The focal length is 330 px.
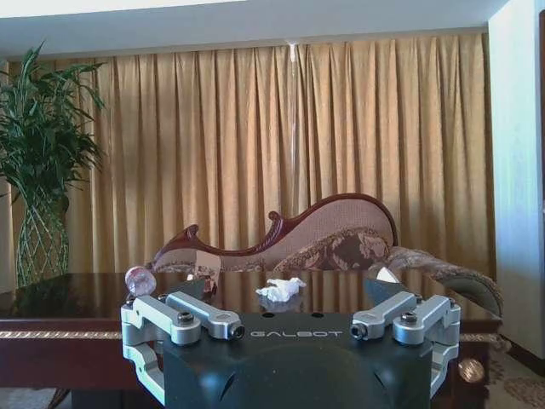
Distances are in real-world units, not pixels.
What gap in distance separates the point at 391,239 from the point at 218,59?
6.630 ft

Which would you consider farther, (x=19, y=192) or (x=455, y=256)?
(x=455, y=256)

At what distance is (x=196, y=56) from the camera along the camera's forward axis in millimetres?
2832

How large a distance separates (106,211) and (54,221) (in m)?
0.65

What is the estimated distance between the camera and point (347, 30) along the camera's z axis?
7.983 ft

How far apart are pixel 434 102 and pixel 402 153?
48.5 cm

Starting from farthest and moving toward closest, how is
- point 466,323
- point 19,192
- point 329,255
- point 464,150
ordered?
point 464,150, point 19,192, point 329,255, point 466,323

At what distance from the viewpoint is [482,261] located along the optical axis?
2.67 m

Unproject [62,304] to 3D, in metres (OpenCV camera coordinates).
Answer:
(-0.495, 0.236, 0.793)

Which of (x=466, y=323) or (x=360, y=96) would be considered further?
(x=360, y=96)

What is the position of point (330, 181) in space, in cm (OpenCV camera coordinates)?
(52.2, -20.8, 280.5)

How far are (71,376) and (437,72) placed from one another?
3.06 metres

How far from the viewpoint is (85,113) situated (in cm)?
239.9

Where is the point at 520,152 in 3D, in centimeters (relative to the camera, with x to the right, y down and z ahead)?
(152.6, -33.0, 199.9)

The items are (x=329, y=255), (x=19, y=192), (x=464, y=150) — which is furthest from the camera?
(x=464, y=150)

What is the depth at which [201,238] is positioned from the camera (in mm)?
2848

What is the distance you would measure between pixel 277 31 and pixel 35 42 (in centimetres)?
178.9

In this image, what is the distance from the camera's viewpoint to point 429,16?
2.26 metres

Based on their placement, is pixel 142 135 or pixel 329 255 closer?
pixel 329 255

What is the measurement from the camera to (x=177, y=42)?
252.5 centimetres

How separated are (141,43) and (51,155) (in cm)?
108.4

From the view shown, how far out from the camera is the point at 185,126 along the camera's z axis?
2848mm

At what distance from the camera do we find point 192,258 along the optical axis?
216.1 centimetres
